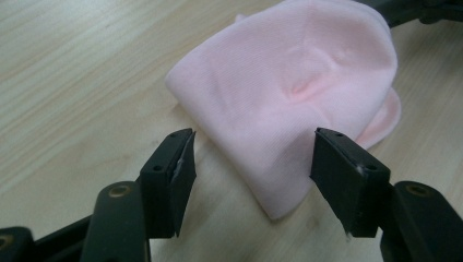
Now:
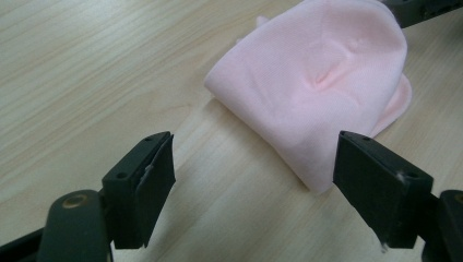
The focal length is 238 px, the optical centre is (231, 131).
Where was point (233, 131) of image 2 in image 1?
hidden
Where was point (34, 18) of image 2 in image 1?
out of view
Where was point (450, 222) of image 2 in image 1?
on the gripper
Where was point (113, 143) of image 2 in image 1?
[33, 211]
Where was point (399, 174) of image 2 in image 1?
on the gripper
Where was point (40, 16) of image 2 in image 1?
out of view
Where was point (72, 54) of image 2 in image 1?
out of view
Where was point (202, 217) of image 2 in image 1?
out of view
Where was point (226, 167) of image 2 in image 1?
hidden
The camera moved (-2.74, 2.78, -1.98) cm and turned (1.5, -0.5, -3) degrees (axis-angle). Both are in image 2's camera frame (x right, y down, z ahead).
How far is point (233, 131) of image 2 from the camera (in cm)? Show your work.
In image 1: hidden, so can't triangulate
Depth by eye ≈ 13.3 cm
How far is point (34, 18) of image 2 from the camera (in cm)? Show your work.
In image 1: out of view, so can't triangulate
Depth by eye ≈ 15.4 cm
